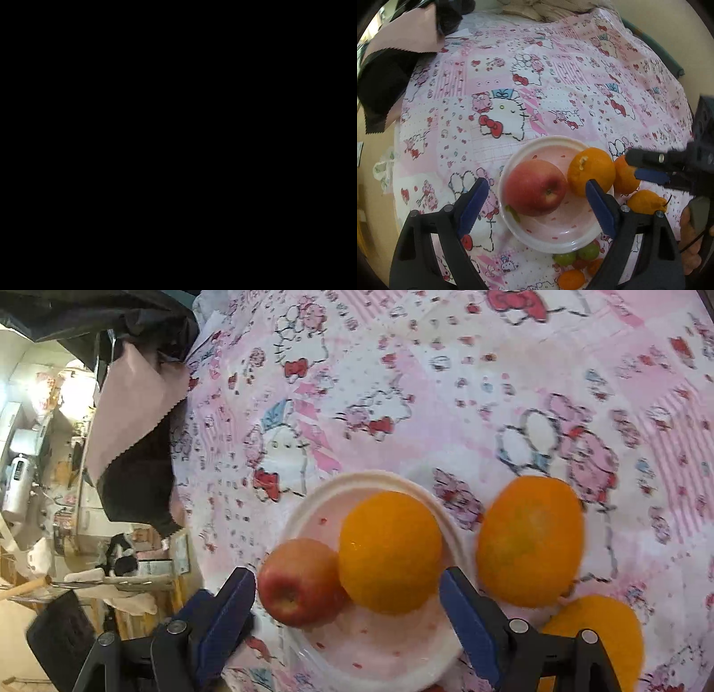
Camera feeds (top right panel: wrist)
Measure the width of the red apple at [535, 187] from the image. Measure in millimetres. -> I'd put it at 76 mm.
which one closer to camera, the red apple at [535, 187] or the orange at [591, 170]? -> It looks like the red apple is nearer.
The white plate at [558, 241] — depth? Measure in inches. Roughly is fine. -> Roughly 7 in.
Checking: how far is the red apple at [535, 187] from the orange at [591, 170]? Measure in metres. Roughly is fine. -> Around 0.09 m, point to point.
